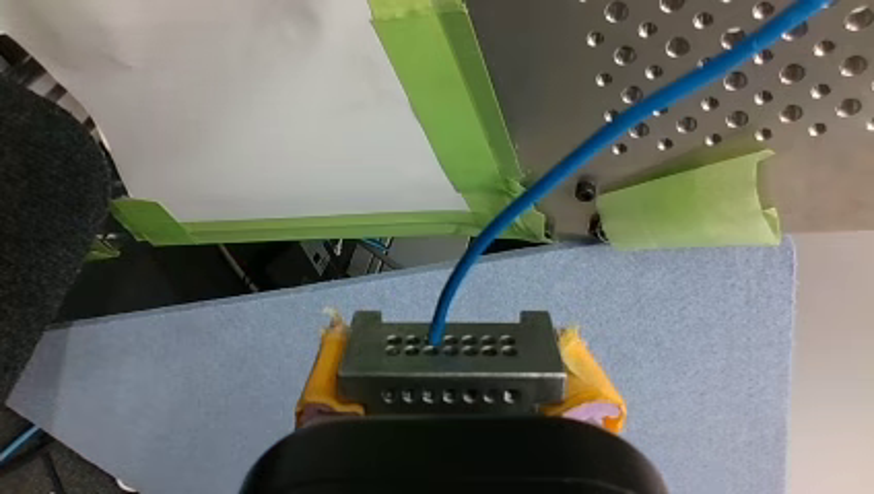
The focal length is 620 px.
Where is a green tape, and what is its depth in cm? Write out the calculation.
Pixel: (693, 208)
Endpoints: (601, 214), (759, 198)
Size in pixels = √((759 − 601)² + (214 − 198)²) = 159 px
Actual size ≈ 7.4 cm
Depth = focal length × actual size ÷ size in pixels = 620 × 7.4 ÷ 159 = 28.9 cm
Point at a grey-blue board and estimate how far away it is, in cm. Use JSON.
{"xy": [161, 387], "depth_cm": 50.3}
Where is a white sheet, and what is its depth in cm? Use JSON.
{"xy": [242, 95], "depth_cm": 34.0}
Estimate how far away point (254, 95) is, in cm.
33.7
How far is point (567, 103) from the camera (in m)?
0.281
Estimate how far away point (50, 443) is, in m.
0.605
